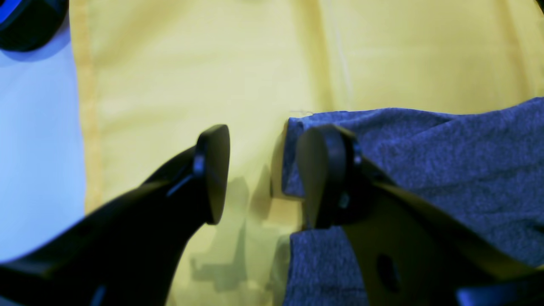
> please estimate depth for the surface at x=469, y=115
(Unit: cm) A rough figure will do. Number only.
21
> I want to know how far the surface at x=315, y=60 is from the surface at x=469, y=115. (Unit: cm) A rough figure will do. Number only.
15
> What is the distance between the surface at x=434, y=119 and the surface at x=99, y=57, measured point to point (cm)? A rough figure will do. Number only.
30
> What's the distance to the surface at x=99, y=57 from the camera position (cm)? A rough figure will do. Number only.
19
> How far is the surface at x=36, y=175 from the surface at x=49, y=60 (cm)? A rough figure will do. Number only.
9
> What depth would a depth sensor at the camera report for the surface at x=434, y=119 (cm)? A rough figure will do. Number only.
22
